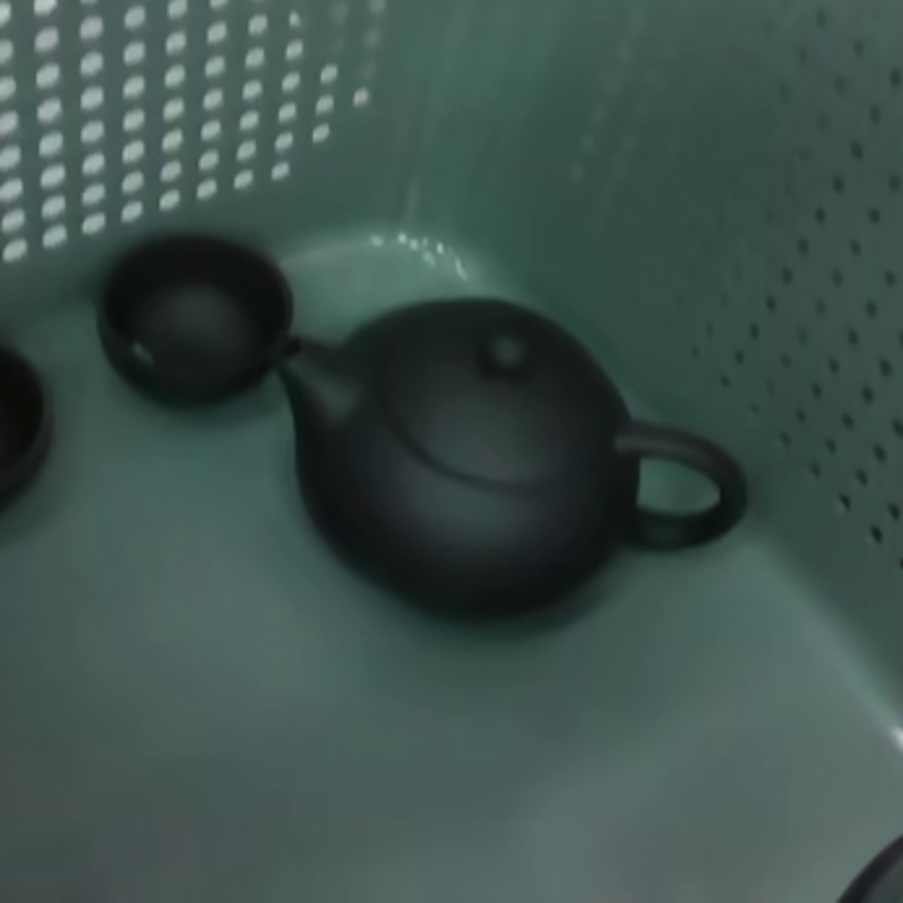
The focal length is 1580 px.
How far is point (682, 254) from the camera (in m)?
0.377
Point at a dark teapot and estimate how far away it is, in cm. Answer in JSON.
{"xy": [468, 444], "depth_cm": 34.3}
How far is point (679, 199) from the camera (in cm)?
37.0
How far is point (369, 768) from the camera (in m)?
0.339
